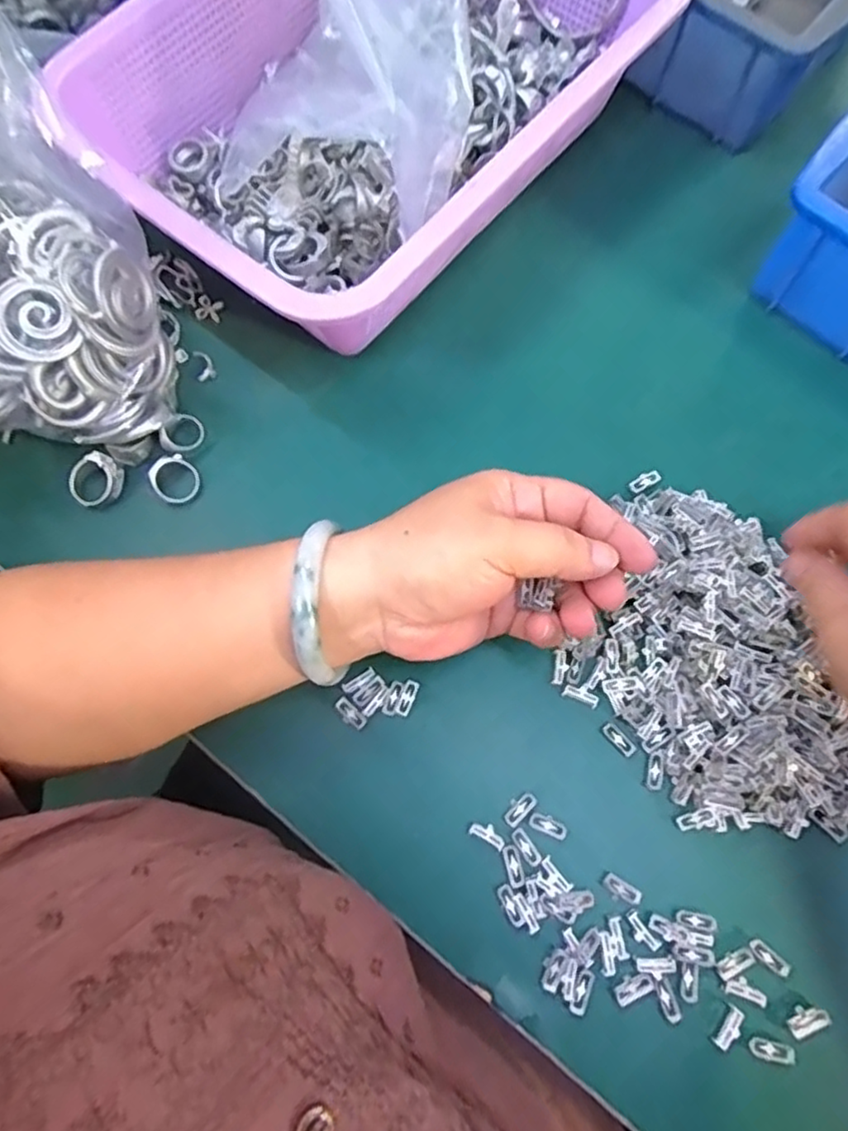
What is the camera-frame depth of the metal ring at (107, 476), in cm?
34.5
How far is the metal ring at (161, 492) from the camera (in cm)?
34.8
